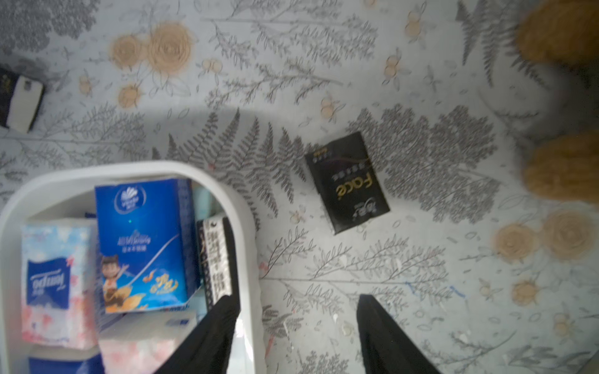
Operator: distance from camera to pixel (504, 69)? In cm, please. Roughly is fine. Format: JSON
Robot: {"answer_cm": 17}
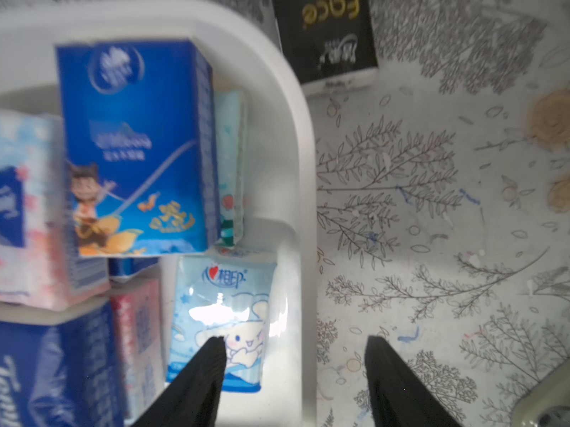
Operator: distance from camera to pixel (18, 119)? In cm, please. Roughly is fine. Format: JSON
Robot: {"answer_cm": 10}
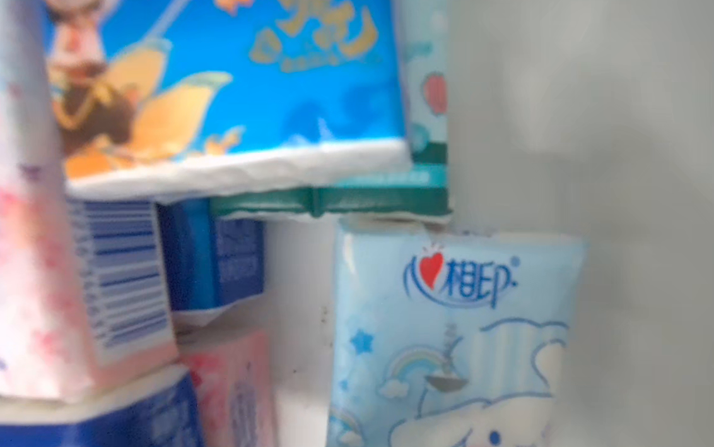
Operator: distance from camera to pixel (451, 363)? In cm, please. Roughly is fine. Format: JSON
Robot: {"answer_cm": 8}
